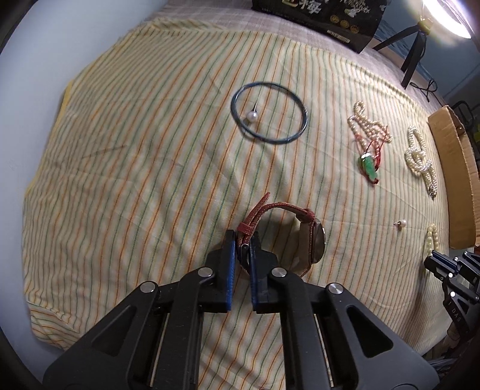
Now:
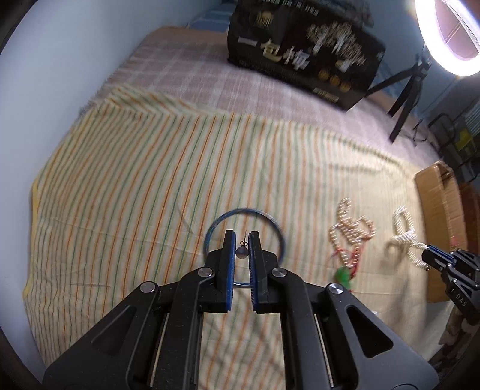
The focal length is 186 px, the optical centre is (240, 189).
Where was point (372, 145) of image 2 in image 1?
[382, 78]
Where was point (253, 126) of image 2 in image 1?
[275, 40]
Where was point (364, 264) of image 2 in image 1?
[386, 163]
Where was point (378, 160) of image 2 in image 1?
[389, 89]
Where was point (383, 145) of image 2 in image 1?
[394, 83]
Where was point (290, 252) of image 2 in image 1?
[312, 122]
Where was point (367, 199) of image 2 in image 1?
[381, 111]
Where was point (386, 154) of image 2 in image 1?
[397, 89]
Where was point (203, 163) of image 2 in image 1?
[233, 56]
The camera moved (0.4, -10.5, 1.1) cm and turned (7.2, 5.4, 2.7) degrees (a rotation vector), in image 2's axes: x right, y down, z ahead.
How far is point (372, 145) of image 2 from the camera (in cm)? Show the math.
In image 1: (382, 78)
Lens distortion: too large to triangulate
Depth by eye ≈ 24.5 cm
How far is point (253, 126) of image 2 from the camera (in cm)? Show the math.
In image 1: (275, 40)
Lens distortion: too large to triangulate
Depth by eye ≈ 20.3 cm
